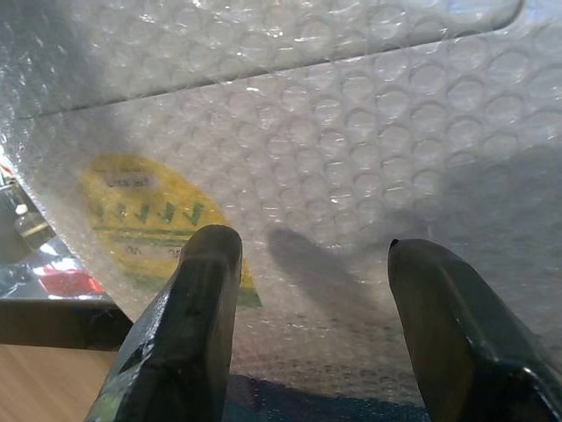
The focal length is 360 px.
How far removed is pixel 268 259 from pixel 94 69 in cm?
9.0

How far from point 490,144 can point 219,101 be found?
7.6 centimetres

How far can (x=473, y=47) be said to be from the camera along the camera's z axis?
0.267 feet

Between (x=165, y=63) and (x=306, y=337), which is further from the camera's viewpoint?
(x=306, y=337)

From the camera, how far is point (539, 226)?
10.0 centimetres

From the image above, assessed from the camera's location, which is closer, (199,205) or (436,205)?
(436,205)

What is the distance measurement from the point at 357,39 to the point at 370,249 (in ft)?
0.216

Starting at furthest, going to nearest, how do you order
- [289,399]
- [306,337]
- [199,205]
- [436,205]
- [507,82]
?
[289,399]
[306,337]
[199,205]
[436,205]
[507,82]

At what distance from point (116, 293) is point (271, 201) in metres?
0.133

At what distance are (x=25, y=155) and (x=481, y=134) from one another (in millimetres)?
177

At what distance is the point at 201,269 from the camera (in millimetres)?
74

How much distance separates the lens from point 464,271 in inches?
3.15

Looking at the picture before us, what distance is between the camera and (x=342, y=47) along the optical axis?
8.9 cm

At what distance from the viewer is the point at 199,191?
13.0cm

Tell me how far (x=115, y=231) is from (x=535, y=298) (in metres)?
0.168

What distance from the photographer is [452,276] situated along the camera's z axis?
0.076 metres

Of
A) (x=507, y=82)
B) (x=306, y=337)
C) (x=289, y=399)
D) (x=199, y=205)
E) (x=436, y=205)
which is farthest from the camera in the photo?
(x=289, y=399)

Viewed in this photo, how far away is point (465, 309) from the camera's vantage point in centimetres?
6.5

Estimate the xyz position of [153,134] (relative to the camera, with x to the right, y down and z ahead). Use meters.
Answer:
(-0.046, -0.025, 0.123)

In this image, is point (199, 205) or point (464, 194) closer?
point (464, 194)

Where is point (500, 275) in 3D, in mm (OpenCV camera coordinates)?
(68, 22, 112)

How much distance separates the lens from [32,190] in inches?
6.66

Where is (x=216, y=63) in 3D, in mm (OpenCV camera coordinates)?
(-20, -41, 102)
